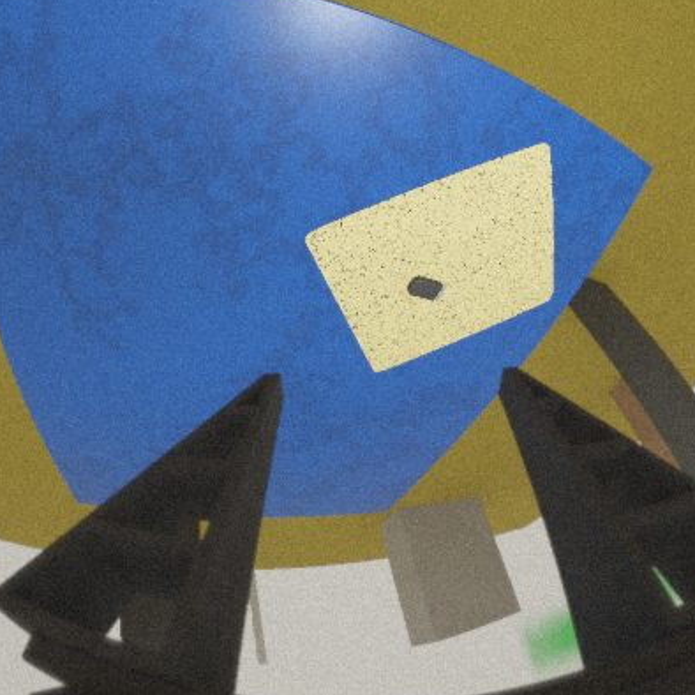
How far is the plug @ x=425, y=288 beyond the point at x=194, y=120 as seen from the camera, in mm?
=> Seen from the camera, the plug @ x=425, y=288 lies further off than the point at x=194, y=120 by about 178 mm.
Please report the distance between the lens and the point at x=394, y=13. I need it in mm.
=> The point at x=394, y=13 lies at roughly 722 mm from the camera.
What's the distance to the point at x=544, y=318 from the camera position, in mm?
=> From where the picture was taken, the point at x=544, y=318 is about 575 mm away.
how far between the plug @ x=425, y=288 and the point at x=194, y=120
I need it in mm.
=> A string stretched from the plug @ x=425, y=288 to the point at x=194, y=120 would measure 310 mm.
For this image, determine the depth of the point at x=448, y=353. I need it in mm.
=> The distance from the camera to the point at x=448, y=353 is 585 mm.
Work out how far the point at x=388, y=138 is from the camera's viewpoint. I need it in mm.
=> In this image, the depth of the point at x=388, y=138 is roughly 333 mm.
